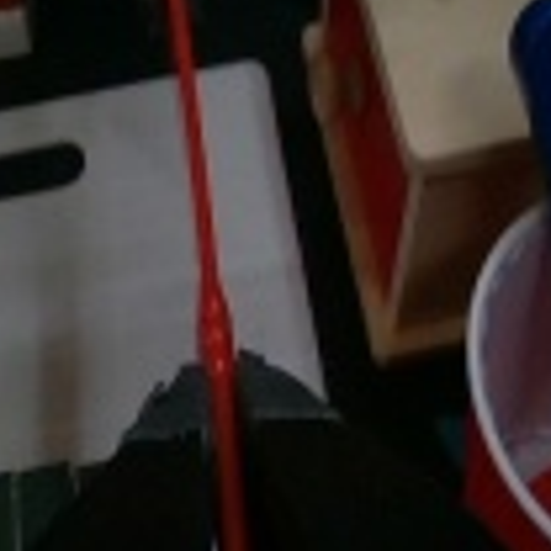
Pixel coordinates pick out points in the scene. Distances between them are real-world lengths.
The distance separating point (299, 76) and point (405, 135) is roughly 0.14 m.
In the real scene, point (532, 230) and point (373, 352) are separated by 0.10 m, point to point.
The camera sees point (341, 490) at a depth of 0.09 m.
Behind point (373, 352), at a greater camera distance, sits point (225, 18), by 0.07 m.
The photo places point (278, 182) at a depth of 0.37 m.
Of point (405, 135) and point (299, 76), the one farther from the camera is point (299, 76).
